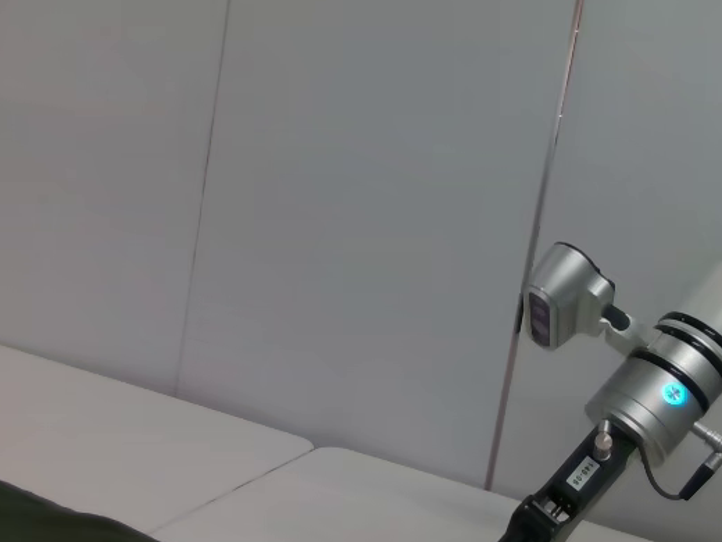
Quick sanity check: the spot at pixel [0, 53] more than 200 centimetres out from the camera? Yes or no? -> No
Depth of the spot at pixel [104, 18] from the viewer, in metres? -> From the viewpoint of this photo, the spot at pixel [104, 18] is 0.942 metres away.
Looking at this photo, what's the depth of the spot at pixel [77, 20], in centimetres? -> In camera coordinates, the spot at pixel [77, 20] has a depth of 95.6 centimetres.
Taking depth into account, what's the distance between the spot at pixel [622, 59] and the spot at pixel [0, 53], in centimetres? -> Between the spot at pixel [622, 59] and the spot at pixel [0, 53], the distance is 70.4 centimetres.
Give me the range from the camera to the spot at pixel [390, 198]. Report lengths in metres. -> The spot at pixel [390, 198] sits 0.830 metres from the camera.
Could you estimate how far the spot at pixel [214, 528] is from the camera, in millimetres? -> Measured from the camera, the spot at pixel [214, 528] is 632 millimetres away.
